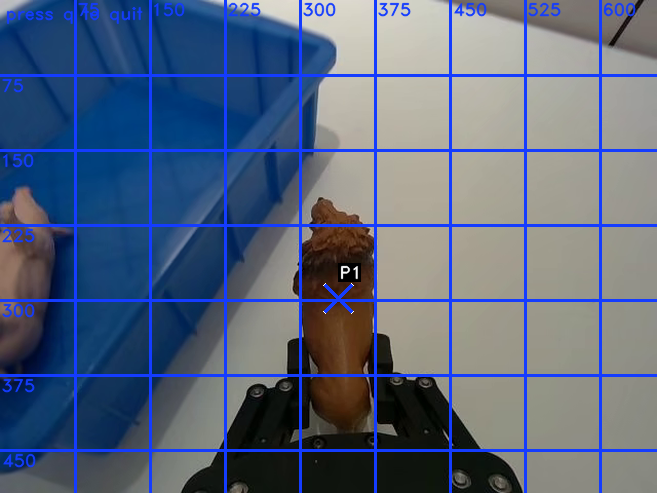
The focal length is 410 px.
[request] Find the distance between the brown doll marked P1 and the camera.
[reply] 15.6 cm
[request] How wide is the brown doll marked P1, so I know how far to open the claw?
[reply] 2.9 cm
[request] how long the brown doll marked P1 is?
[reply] 8.3 cm
